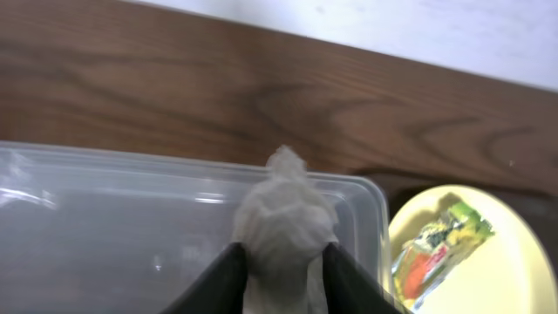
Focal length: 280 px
Question: fingertips—the yellow plate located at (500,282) distance? Roughly is fine.
Answer: 31 cm

